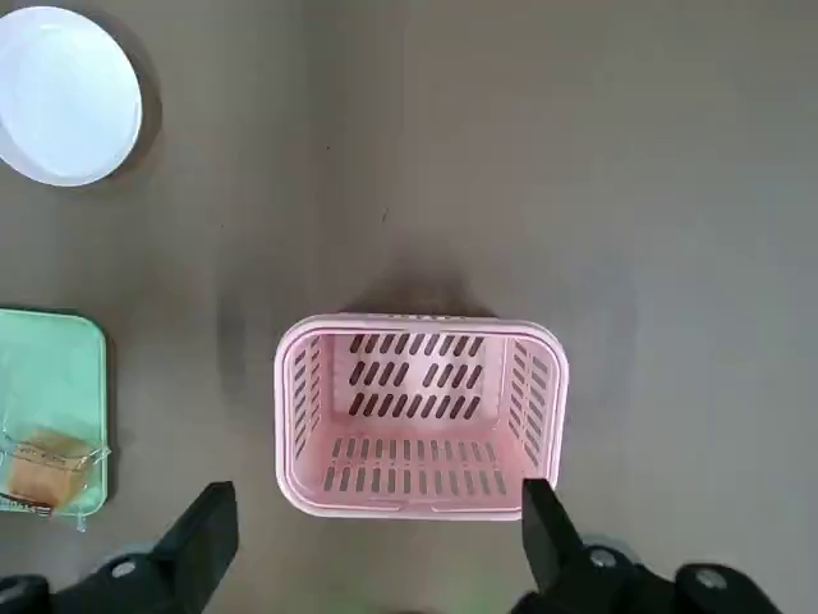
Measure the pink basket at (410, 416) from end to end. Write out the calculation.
Physical size ≈ 27.5 cm
Edge pixels: (276, 414), (562, 421)
Size in the image = sqrt((562 - 276)^2 + (421 - 414)^2) = 286 px
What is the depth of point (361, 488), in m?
0.517
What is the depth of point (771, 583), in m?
0.677
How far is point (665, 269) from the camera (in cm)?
59.7
